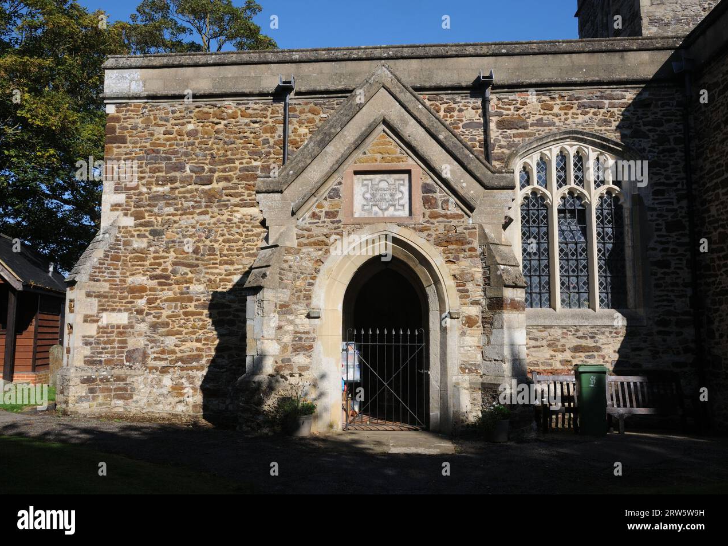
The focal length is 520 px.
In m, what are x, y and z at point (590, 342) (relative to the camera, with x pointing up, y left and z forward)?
(-1.60, -5.22, 12.14)

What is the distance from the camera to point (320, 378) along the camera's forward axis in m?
9.16

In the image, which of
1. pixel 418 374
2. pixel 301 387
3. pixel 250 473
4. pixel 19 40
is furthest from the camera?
pixel 19 40

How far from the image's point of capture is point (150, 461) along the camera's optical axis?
7.37 meters

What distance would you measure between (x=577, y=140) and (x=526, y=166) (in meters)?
1.36

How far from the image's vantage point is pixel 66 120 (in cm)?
1940

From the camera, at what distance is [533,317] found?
12352 millimetres

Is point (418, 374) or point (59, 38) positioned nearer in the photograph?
point (418, 374)

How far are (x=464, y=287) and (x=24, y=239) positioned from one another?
19.9 m

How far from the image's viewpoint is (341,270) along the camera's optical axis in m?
9.32

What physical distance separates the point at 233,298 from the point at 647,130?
10.8m

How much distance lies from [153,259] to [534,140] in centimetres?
983

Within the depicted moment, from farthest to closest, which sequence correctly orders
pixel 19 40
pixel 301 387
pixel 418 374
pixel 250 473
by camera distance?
pixel 19 40, pixel 418 374, pixel 301 387, pixel 250 473

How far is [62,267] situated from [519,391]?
829 inches

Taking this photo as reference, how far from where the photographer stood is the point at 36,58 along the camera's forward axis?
65.3ft

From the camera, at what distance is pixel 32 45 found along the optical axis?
20.8 m

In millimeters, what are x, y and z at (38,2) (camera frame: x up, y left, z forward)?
(10680, 12852, 20657)

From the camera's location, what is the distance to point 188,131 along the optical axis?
13.4m

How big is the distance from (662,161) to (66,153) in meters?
20.2

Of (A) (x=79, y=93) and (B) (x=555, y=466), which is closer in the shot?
(B) (x=555, y=466)

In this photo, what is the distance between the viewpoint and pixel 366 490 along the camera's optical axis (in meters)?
5.98

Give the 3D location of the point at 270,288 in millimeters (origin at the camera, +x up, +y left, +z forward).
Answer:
(-265, 1598, 8975)

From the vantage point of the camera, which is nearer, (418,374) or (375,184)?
(375,184)
